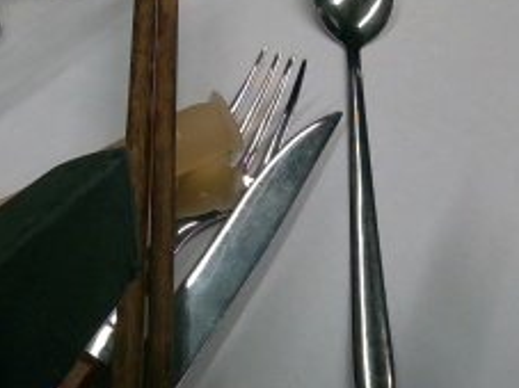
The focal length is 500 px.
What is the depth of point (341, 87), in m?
0.192
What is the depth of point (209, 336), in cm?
12.5
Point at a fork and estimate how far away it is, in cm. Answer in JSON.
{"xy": [261, 147], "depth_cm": 16.8}
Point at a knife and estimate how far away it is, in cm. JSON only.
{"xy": [211, 286], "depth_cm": 13.3}
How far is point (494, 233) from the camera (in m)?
0.157
